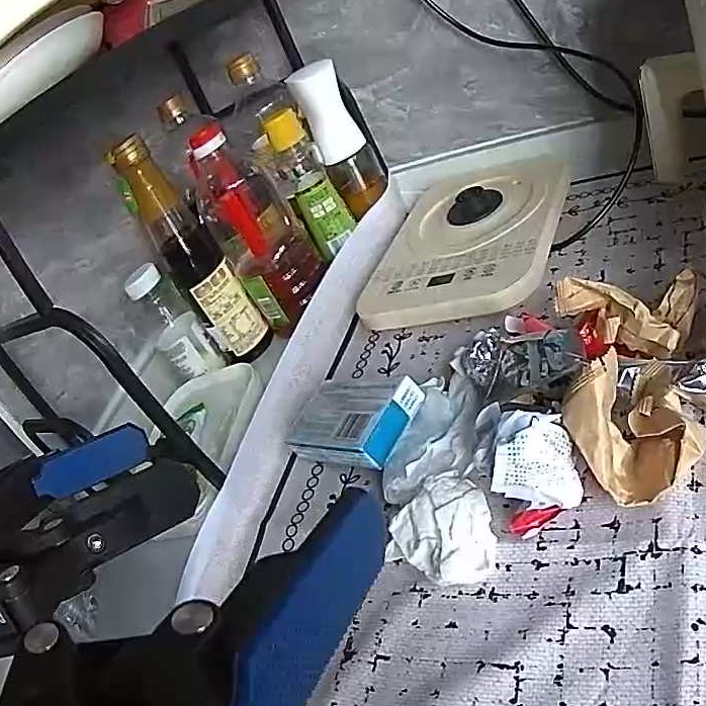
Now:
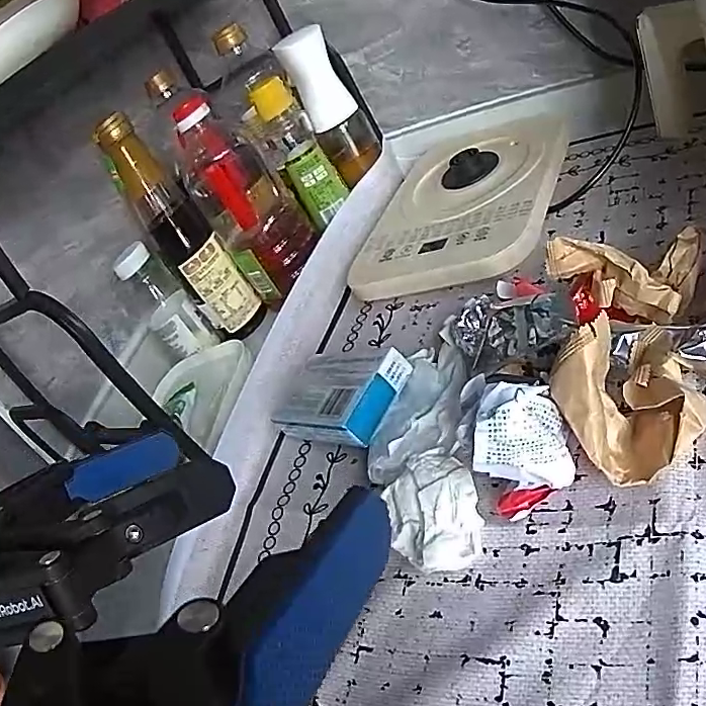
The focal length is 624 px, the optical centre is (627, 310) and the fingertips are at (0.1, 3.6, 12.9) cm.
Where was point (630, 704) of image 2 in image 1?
[637, 703]
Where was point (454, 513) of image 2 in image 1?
[469, 531]
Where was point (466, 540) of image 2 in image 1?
[481, 556]
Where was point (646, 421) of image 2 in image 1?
[648, 447]
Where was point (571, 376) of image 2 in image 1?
[583, 406]
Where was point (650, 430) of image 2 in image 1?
[652, 456]
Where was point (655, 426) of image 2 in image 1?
[657, 452]
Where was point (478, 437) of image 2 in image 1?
[498, 460]
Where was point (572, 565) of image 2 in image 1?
[581, 578]
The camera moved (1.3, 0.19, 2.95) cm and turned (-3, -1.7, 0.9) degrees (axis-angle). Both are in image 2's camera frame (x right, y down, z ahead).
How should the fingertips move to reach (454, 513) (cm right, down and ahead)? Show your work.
In image 1: (469, 531)
Lens distortion: large, but it has little effect on this depth
Corrected for the turn = (469, 531) rotated by (3, 1.7, -0.9) degrees = (494, 496)
Shift in x = 494 - 454 = 40 px
Pixels from centre = 494 - 627 = -133 px
Depth = (focal length · move right - pixels from centre · move ahead) / shift = (624 · 1.3 - (-133) · 2.95) / 40 = (811.2 - (-392.35)) / 40 = 1203.55 / 40 = 30.1 cm
Right of the camera ≈ -8.9 cm
Down from the camera ≈ 10.4 cm
From the fingertips = (right, down, depth) - fingertips = (-8.9, 10.4, 30.1) - (0.1, 3.6, 12.9) = (-9.0, 6.8, 17.2) cm
Would closing now pinch that exact spot? no
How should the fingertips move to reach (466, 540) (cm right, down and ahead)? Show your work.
In image 1: (481, 556)
Lens distortion: large, but it has little effect on this depth
Corrected for the turn = (481, 556) rotated by (3, 1.7, -0.9) degrees = (506, 520)
Shift in x = 506 - 466 = 40 px
Pixels from centre = 506 - 627 = -121 px
Depth = (focal length · move right - pixels from centre · move ahead) / shift = (624 · 1.3 - (-121) · 2.95) / 40 = (811.2 - (-356.95)) / 40 = 1168.15 / 40 = 29.2 cm
Right of the camera ≈ -8.1 cm
Down from the camera ≈ 11.6 cm
From the fingertips = (right, down, depth) - fingertips = (-8.1, 11.6, 29.2) - (0.1, 3.6, 12.9) = (-8.2, 8.0, 16.3) cm
Would closing now pinch that exact spot? no
